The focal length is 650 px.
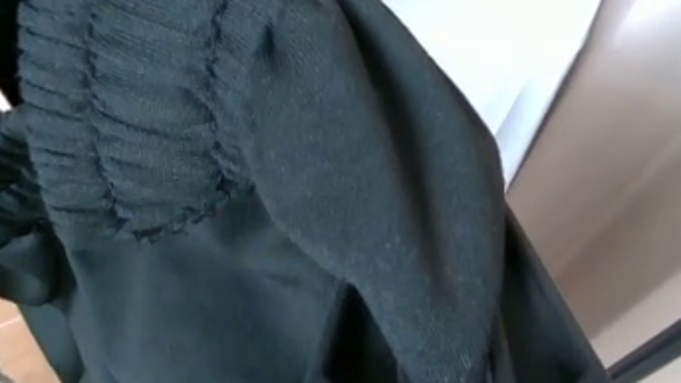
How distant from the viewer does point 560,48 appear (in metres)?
0.604

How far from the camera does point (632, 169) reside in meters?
0.682

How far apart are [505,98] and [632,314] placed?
268 millimetres

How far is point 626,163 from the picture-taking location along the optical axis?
675 millimetres

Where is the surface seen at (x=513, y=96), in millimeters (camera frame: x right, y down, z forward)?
(177, -98, 652)

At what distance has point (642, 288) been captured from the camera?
0.655 metres

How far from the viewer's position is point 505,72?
628mm

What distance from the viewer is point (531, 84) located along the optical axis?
639mm

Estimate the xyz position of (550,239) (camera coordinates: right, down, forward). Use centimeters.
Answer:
(26.6, 6.0, 79.5)

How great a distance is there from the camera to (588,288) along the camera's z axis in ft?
2.501

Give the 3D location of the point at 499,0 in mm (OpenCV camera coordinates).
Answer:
(137, -164, 550)

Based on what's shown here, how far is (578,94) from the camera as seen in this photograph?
623 millimetres

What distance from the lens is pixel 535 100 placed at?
0.651m
